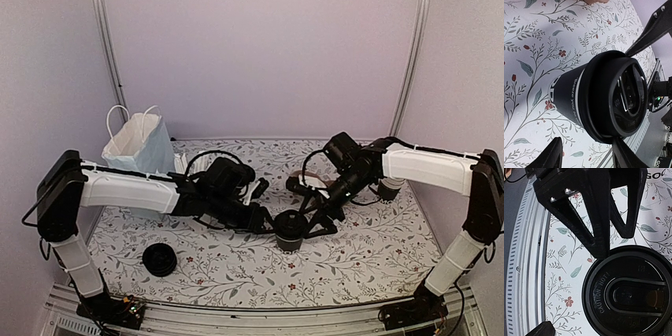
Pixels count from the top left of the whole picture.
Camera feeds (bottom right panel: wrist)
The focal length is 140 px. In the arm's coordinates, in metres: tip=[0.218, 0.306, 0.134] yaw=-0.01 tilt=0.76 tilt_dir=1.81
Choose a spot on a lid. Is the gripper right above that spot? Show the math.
Lid: at (630, 298)
Spot straight below the gripper: (609, 328)
Error right in the image ≈ 0.017 m
Error up in the image ≈ 0.023 m
Image right, in the arm's axes = (cos(yaw), sin(yaw)) = (cos(-0.01), sin(-0.01)) = (1.000, -0.010)
Image up, in the arm's axes = (-sin(yaw), cos(yaw)) = (0.010, 1.000)
Move = error right × image right + error up × image up = 0.017 × (1.000, -0.010) + 0.023 × (0.010, 1.000) = (0.017, 0.023) m
Target = tip + move = (0.218, 0.306) + (0.017, 0.023) = (0.235, 0.329) m
Distance to move = √(0.017² + 0.023²) = 0.029 m
Lined up (within 0.02 m)? 0.029 ≥ 0.02, so no
